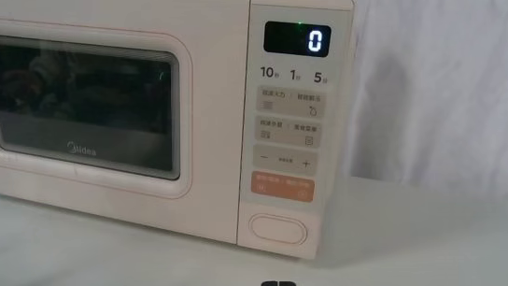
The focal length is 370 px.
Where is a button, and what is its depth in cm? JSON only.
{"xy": [272, 227], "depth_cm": 35.8}
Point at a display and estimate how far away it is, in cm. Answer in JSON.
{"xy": [301, 39], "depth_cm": 28.9}
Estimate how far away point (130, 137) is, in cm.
37.0
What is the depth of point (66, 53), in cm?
34.8
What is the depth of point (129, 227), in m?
0.41
